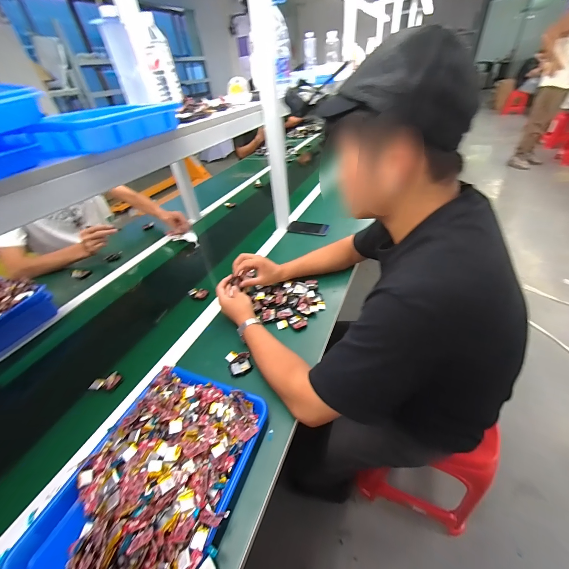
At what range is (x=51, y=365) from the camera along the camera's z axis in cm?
75.6

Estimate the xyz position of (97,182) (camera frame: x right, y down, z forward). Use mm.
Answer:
(-314, -171, 450)

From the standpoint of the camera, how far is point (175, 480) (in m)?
0.380

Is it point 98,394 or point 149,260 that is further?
point 149,260

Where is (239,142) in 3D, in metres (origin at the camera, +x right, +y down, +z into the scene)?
(-0.365, -1.146, 2.162)

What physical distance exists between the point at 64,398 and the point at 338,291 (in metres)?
0.918

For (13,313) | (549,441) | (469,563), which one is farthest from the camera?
(549,441)

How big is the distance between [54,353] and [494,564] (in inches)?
55.02

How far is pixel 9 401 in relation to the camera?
0.692 metres

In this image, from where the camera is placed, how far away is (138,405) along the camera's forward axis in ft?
1.645

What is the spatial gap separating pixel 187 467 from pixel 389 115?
0.570 metres

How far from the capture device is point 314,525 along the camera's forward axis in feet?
2.920

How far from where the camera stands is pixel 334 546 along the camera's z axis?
2.812 feet

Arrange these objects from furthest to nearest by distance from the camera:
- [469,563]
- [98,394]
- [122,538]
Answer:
1. [469,563]
2. [98,394]
3. [122,538]

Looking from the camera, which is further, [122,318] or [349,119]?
[122,318]

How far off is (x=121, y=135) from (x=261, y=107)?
502 millimetres

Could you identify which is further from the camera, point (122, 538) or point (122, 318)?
point (122, 318)

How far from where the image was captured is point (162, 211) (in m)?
1.019

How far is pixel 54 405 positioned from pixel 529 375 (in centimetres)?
178.4

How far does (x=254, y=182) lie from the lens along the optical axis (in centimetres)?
145.6

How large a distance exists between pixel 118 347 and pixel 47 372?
23.1 cm

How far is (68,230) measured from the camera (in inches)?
45.91

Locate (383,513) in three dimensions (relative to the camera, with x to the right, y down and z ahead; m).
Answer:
(0.328, 0.762, 0.891)
